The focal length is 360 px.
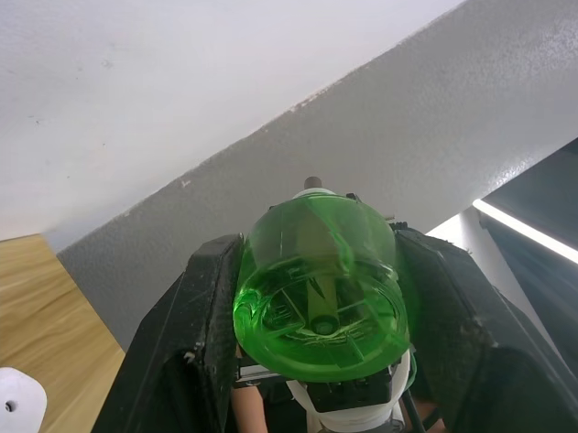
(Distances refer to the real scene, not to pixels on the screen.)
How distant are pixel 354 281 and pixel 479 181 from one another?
774mm

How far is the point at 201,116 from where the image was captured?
449 mm

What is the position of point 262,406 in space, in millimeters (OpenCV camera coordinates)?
(-57, 405, 775)

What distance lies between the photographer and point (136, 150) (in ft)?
1.405

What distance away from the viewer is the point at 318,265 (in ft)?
0.254

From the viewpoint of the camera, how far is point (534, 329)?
0.060 meters

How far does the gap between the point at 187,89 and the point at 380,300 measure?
1.094 feet

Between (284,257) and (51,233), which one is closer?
(284,257)

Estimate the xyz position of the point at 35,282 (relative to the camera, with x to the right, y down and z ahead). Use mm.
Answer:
(-298, 77, 425)

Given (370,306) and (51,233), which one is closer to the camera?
(370,306)

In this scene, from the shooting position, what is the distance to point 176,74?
0.318 metres

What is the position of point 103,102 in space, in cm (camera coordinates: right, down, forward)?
(-14.4, -8.9, 28.1)

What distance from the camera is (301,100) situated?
661mm

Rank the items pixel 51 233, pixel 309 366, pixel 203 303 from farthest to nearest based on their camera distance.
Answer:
pixel 51 233
pixel 309 366
pixel 203 303

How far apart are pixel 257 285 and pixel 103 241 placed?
694 mm

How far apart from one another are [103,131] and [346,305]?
0.319 metres

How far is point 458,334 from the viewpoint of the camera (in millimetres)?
64

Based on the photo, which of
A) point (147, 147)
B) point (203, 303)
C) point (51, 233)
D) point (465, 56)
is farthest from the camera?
point (465, 56)

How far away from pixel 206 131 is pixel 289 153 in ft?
0.629

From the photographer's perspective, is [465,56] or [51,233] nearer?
[51,233]

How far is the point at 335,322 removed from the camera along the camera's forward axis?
0.275 ft

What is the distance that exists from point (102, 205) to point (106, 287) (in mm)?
231

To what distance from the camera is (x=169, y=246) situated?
70.3 cm
